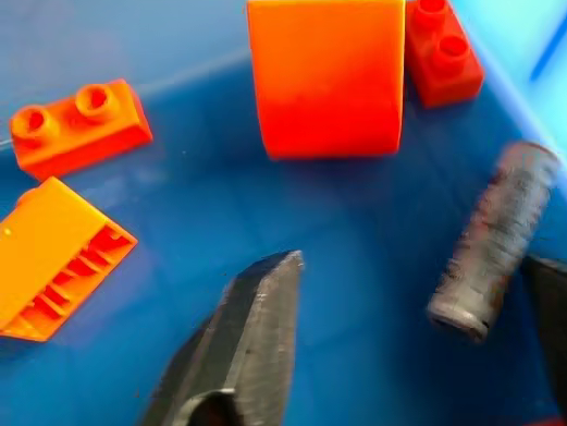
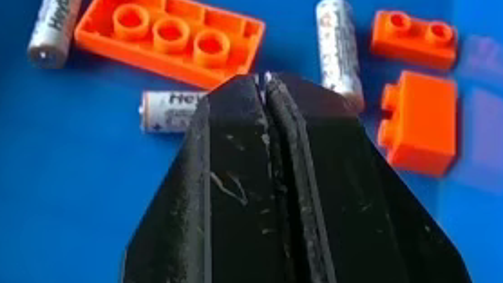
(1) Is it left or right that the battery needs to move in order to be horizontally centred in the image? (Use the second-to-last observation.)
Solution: Left.
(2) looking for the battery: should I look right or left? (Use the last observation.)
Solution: Left.
